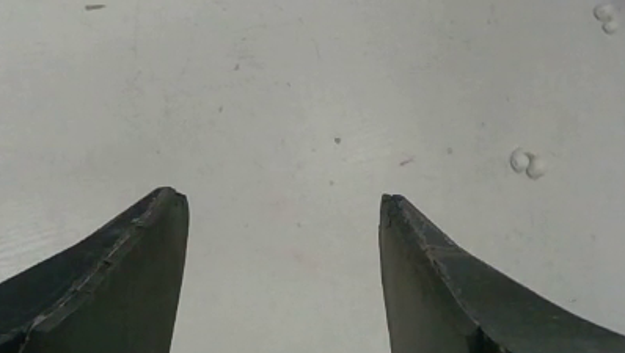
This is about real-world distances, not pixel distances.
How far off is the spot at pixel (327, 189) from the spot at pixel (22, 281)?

37.7 centimeters.

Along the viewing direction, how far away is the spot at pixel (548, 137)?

56.6 centimeters.

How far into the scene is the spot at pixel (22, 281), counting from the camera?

9.2 centimeters.

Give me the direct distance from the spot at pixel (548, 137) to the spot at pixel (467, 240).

13.0 centimeters.

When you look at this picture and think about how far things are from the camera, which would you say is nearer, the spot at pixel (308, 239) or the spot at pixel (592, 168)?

The spot at pixel (308, 239).

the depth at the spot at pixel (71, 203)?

39.4 centimeters.

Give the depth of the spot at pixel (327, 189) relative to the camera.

46.6 centimeters.

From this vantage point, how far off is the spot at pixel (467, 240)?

50.4 centimeters.

